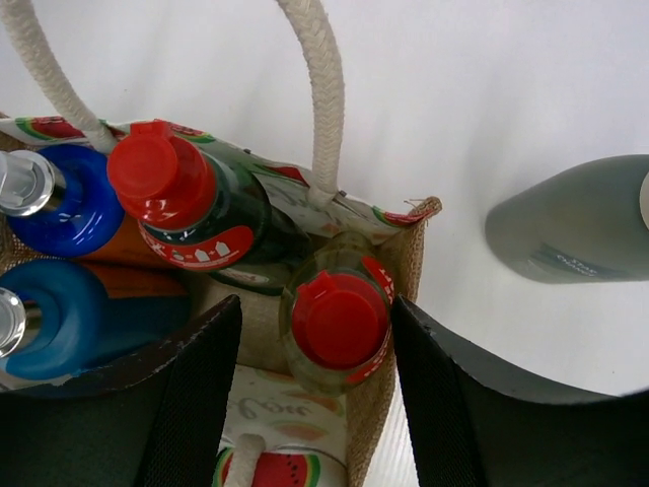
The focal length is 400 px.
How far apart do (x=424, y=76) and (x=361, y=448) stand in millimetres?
295

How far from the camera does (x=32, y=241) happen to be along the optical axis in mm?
182

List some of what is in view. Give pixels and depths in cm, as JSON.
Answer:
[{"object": "yellow bottle", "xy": [341, 323], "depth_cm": 11.3}, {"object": "green bottle", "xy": [218, 223], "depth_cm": 14.4}]

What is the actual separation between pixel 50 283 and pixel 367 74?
27.8 cm

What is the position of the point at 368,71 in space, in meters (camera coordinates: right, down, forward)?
(0.038, -0.149, 0.336)

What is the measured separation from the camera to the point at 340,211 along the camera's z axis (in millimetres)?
185

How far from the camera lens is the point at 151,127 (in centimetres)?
11.8

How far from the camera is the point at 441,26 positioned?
1.119 feet

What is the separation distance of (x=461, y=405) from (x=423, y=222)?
10.0 cm

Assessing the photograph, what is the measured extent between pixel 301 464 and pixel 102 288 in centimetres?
12.4

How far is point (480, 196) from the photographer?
32.4 cm

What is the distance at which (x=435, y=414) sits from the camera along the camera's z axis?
90mm

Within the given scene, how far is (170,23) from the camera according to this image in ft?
1.111

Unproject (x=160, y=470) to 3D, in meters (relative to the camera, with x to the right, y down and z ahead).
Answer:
(-0.031, 0.042, 0.074)

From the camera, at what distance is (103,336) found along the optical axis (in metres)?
0.187

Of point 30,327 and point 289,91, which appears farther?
point 289,91

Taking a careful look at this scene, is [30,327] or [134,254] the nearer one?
[30,327]

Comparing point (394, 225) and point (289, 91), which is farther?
point (289, 91)
